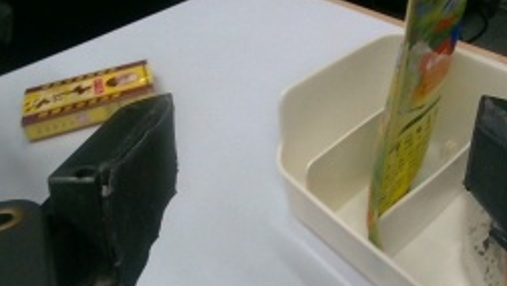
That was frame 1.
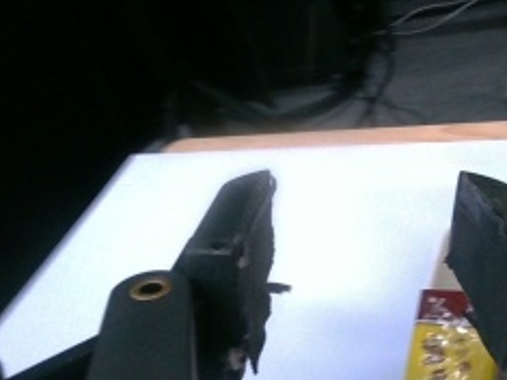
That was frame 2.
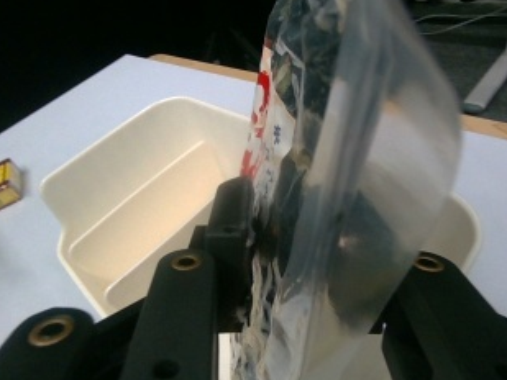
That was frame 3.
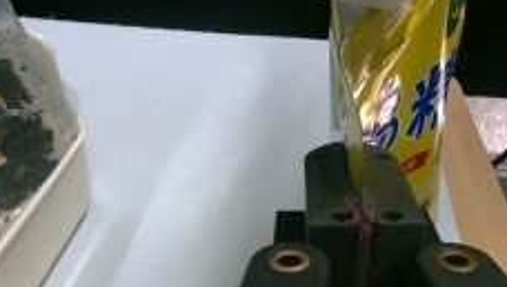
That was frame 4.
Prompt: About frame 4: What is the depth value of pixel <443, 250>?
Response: Somewhere near 7.4 cm.

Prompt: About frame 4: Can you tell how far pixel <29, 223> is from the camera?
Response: 20.7 cm from the camera.

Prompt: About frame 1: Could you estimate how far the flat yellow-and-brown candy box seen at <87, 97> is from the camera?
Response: 41.6 cm or so.

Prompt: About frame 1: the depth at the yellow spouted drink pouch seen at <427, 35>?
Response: Its depth is about 20.5 cm.

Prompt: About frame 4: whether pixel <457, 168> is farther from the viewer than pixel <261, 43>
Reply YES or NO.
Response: NO.

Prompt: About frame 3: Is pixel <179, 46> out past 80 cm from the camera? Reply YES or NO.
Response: YES.

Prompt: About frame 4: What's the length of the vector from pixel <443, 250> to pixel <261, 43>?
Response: About 38.4 cm, straight-line.

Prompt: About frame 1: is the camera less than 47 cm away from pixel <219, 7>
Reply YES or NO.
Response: NO.

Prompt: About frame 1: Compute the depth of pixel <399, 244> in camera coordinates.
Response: Around 27.5 cm.

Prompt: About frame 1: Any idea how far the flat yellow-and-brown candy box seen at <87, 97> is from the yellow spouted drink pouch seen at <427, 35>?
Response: Close to 31.9 cm.

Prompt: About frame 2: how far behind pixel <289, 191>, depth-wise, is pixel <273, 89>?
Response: Something like 122.8 cm.

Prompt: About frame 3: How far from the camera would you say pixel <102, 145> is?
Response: Pixel <102, 145> sits about 25.7 cm away.

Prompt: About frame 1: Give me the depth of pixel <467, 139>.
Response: It's about 31.2 cm away.

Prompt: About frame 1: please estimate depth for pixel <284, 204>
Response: 32.7 cm, roughly.

